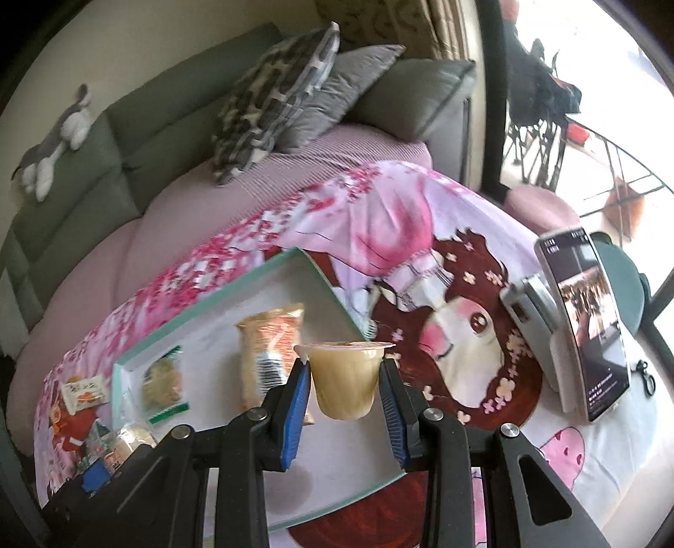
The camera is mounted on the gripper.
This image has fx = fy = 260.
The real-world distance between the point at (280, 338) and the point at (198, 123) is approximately 0.91 meters.
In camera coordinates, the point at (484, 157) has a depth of 0.87 meters.
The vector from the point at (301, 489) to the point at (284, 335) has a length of 0.12 meters.
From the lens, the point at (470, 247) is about 0.25 meters away.
